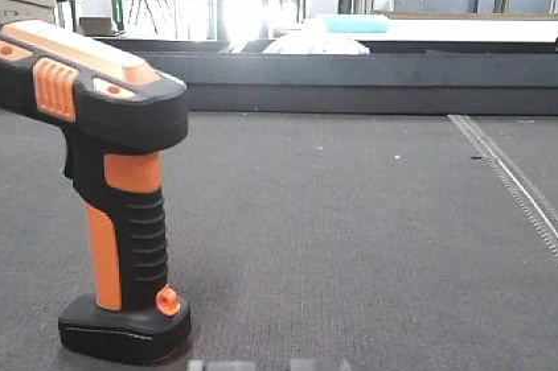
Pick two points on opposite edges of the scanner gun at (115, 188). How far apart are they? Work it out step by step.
Real span ≈ 18.3 cm
Endpoints: (66, 30), (168, 357)
Span in pixels = √((168 − 66)² + (357 − 30)²) = 343 px
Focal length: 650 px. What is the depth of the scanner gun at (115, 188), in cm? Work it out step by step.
Depth = focal length × real span ÷ span in pixels = 650 × 18.3 ÷ 343 = 34.7 cm
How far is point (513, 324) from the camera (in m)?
0.415
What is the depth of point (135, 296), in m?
0.363
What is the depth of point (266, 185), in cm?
65.9
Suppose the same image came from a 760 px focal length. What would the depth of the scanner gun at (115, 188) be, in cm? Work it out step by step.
Depth = focal length × real span ÷ span in pixels = 760 × 18.3 ÷ 343 = 40.5 cm
